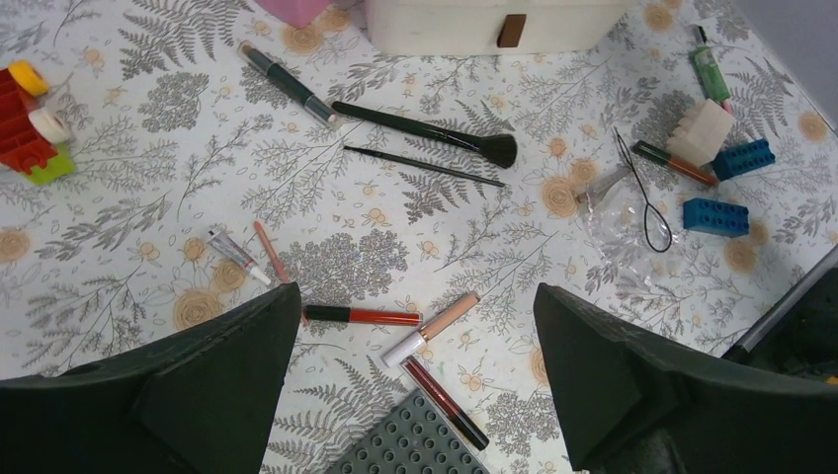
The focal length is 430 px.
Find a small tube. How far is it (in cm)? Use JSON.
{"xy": [219, 241], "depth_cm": 37.3}
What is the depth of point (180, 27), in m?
0.41
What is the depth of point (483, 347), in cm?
40.2
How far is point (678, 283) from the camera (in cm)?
45.1
